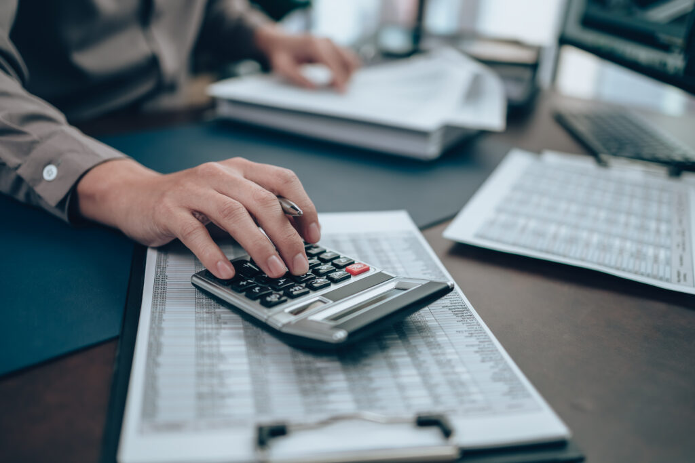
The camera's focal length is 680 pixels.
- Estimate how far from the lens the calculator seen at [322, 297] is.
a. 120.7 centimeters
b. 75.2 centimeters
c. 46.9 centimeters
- c
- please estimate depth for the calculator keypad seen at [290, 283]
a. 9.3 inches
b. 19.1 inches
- b
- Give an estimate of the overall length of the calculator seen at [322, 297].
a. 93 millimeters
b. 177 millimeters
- b
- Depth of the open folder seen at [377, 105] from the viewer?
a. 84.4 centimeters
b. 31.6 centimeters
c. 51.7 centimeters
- a
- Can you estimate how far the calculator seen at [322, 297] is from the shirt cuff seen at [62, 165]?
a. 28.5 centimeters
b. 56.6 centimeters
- a
